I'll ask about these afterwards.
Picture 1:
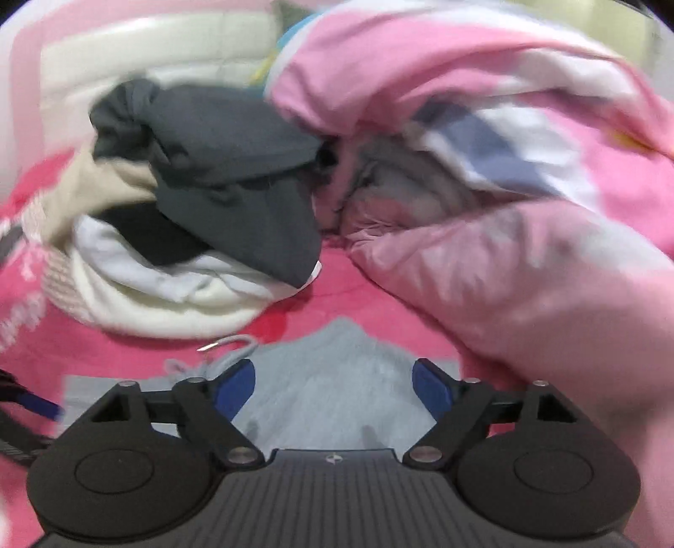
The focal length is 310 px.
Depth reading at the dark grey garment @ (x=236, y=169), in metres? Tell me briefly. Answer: Depth: 0.273 metres.
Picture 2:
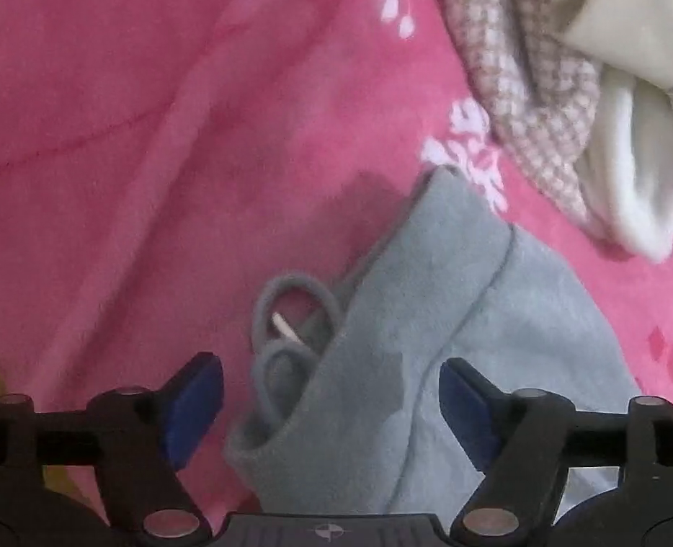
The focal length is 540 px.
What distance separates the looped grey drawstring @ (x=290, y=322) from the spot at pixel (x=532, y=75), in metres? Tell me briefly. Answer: About 0.235 metres.
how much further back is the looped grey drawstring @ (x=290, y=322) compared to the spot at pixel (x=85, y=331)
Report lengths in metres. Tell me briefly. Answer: 0.042 metres behind.
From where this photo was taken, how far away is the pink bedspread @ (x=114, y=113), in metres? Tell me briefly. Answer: Close to 0.166 metres.
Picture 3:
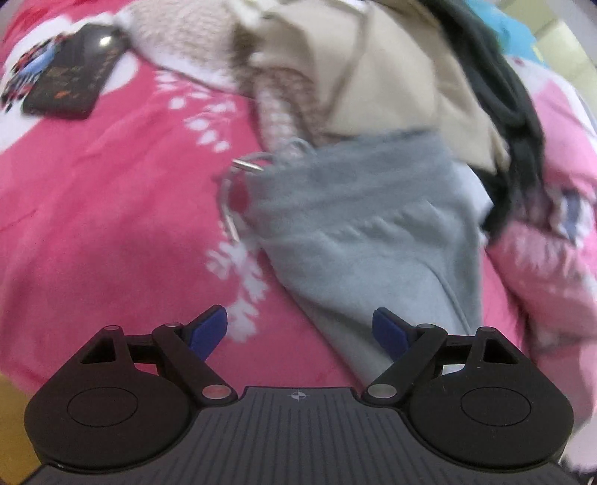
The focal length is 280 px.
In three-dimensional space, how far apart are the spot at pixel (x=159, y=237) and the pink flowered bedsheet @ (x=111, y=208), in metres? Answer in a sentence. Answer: The distance is about 0.040 metres.
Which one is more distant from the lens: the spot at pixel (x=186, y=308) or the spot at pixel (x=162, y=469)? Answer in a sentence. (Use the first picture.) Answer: The farther one is the spot at pixel (x=186, y=308).
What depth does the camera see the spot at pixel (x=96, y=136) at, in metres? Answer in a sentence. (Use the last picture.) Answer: It's about 0.161 metres away.
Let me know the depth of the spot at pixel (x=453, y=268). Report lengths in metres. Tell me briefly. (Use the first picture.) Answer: Around 0.306 metres.
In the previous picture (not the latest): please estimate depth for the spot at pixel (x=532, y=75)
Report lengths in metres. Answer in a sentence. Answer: That's 0.315 metres.
